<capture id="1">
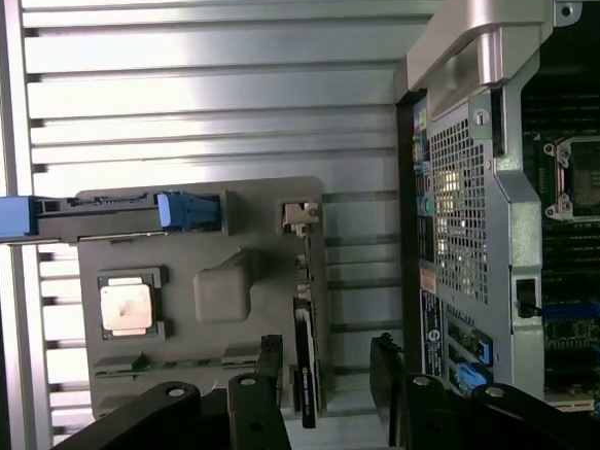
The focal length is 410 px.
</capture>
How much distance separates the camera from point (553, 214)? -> ~0.35 m.
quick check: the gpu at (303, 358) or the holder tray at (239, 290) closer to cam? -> The holder tray.
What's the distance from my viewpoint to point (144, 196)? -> ~0.21 m.
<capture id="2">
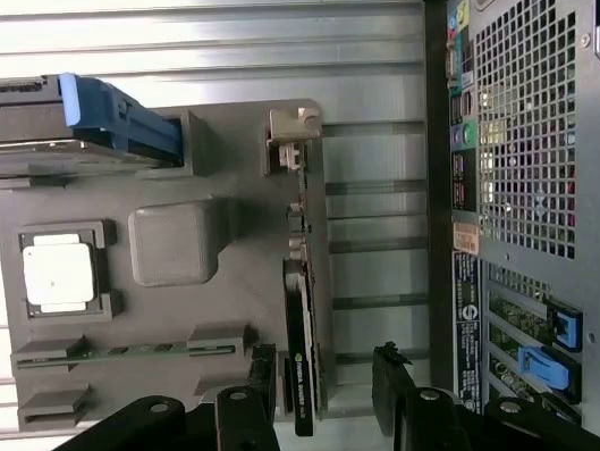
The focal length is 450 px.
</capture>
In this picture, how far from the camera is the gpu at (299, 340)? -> ~0.23 m.
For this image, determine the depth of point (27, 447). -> ~0.32 m.
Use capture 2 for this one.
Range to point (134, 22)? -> ~0.29 m.
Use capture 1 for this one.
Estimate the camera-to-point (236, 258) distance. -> ~0.28 m.
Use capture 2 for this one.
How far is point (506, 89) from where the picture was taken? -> ~0.21 m.
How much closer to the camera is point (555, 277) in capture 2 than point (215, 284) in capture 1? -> 0.04 m.
